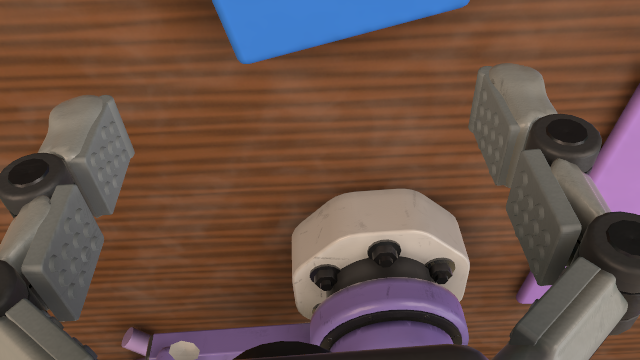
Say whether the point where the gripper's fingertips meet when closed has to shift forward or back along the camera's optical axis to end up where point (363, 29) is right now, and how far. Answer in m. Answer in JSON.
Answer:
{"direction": "forward", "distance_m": 0.171}

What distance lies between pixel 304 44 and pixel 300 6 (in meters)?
0.02

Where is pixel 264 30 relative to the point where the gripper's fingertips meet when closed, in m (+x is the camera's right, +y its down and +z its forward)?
(-0.025, -0.064, 0.169)

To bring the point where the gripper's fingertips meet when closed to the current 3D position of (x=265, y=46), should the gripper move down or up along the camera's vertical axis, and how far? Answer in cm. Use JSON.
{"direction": "up", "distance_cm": 5.7}

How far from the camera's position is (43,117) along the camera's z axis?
1.222 ft

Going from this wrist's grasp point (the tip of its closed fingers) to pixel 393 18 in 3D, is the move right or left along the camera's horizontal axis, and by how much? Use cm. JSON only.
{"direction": "right", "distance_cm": 4.5}

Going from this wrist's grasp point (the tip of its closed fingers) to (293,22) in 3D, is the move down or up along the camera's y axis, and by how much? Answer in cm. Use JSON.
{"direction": "up", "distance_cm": 6.8}

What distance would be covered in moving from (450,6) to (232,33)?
11.9cm

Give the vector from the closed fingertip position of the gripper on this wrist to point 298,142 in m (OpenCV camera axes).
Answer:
(-0.011, -0.010, 0.269)

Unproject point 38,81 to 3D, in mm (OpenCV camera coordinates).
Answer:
(-181, -63, 353)

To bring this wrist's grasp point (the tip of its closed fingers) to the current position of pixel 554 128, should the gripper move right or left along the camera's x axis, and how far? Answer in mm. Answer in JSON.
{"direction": "right", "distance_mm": 50}

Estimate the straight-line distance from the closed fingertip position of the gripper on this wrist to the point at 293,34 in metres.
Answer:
0.18

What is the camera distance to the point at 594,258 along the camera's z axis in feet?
0.28

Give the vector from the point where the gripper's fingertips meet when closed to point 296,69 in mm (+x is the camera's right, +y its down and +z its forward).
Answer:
(-10, -55, 226)

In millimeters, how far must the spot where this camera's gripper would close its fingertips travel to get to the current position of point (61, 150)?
52

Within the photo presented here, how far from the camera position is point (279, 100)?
37.2 cm

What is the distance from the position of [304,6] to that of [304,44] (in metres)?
0.02

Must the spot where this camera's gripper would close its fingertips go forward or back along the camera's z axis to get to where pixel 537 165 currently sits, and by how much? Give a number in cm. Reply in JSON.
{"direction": "back", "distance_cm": 3.0}

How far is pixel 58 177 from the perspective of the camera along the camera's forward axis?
0.340ft

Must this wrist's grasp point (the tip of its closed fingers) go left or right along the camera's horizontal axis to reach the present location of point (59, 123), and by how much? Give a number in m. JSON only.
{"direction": "left", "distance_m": 0.050}
